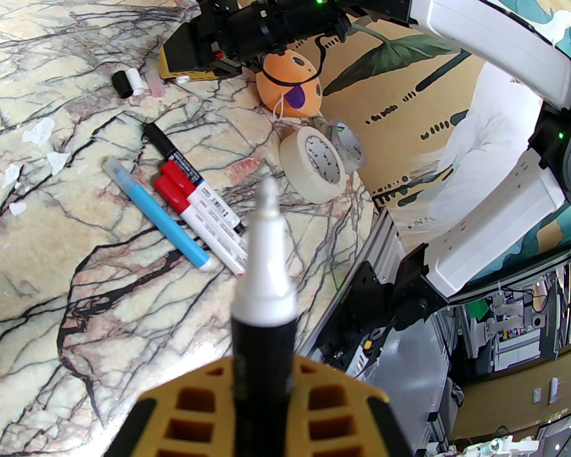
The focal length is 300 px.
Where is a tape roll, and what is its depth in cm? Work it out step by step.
Position in the image: (312, 164)
Opposite edges: (292, 132), (332, 199)
Span in pixels = sqrt((332 - 292)^2 + (199 - 132)^2) = 78 px
Real span: about 11.1 cm
Depth = focal length * real span / span in pixels = 300 * 11.1 / 78 = 42.7 cm
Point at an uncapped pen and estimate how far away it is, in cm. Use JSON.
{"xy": [267, 267], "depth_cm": 5.2}
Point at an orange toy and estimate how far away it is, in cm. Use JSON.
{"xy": [274, 94], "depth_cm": 39.2}
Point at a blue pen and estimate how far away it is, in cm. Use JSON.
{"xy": [160, 223], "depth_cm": 24.8}
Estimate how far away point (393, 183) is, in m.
0.61
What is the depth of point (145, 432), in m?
0.05
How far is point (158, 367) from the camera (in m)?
0.21
